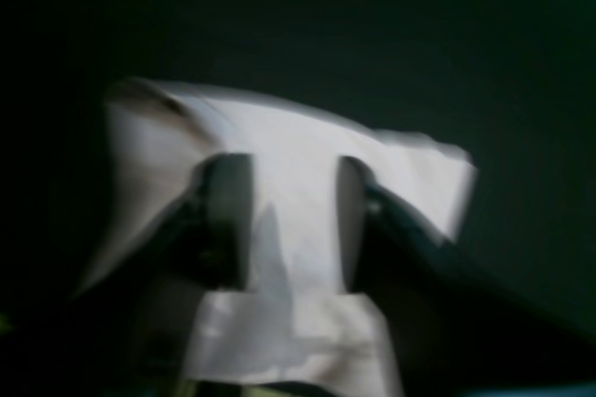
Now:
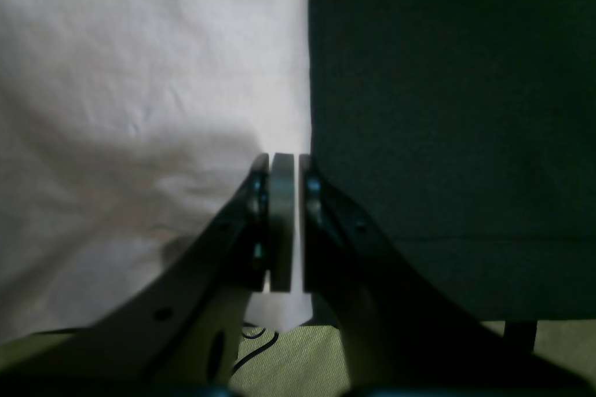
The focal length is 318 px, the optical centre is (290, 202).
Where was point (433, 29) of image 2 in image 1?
[514, 231]
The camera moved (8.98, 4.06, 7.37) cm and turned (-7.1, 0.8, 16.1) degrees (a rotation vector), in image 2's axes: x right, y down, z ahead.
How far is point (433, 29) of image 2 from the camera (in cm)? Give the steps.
In image 1: (514, 231)
Lens distortion: small
Without the rotation = (514, 231) rotated by (7.1, -0.8, -16.1) degrees = (503, 129)
Shift in y = 129 - 29 = 100 px
Pixels from centre = 129 - 202 = -73 px
Depth = (focal length * move down - pixels from centre * move ahead) / shift = (318 * 4.06 - (-73) * 7.37) / 100 = (1291.08 - (-538.01)) / 100 = 1829.09 / 100 = 18.3 cm
